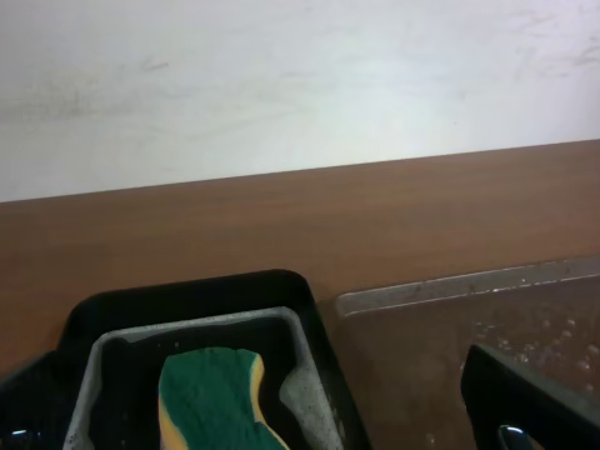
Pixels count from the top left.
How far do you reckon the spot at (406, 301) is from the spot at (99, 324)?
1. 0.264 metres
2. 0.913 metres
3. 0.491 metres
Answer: 1
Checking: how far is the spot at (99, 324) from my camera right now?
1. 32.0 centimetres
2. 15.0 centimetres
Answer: 1
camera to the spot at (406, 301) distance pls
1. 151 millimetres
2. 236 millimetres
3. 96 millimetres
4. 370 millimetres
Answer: 4
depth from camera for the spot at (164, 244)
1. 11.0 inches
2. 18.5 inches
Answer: 2
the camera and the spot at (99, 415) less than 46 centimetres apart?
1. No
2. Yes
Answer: 2
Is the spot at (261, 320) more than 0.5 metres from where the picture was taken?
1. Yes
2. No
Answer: 2
